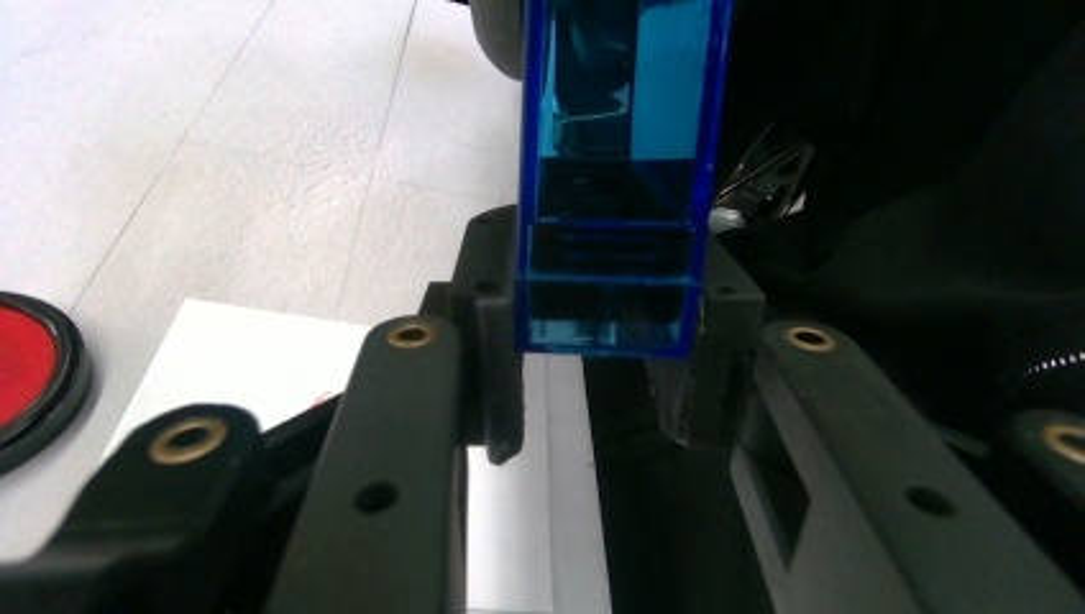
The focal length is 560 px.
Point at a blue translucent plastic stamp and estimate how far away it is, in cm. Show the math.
Position in the image: (623, 75)
Edge pixels: (523, 171), (712, 179)
Apparent span = √((712 - 523)² + (179 - 171)²) = 189 px
True span ≈ 3.0 cm
Depth = focal length × true span / apparent span = 560 × 3.0 / 189 = 8.9 cm
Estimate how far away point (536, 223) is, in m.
0.091
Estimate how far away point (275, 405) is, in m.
0.201
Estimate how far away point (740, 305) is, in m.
0.087
